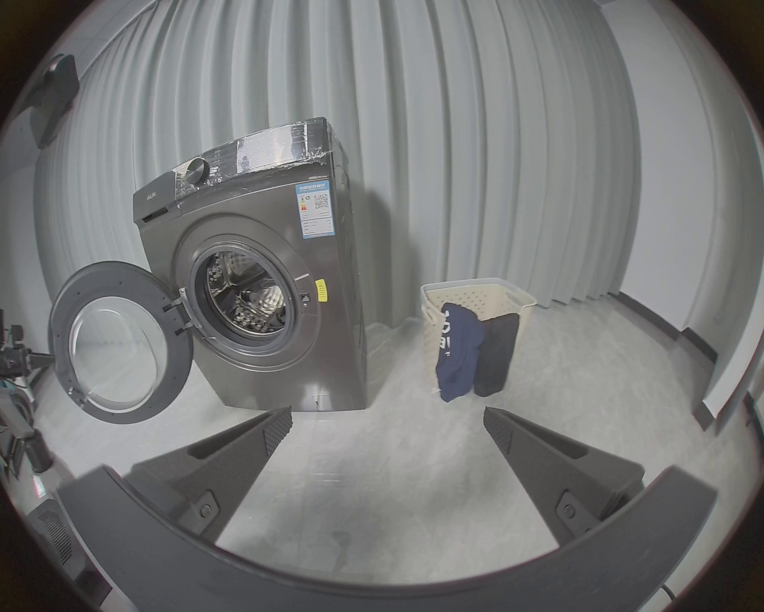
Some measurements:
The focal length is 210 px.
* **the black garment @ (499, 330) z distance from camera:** 580 millimetres
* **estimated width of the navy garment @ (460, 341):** 110 millimetres
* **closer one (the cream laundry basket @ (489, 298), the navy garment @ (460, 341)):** the navy garment
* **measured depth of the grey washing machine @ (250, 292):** 778 millimetres
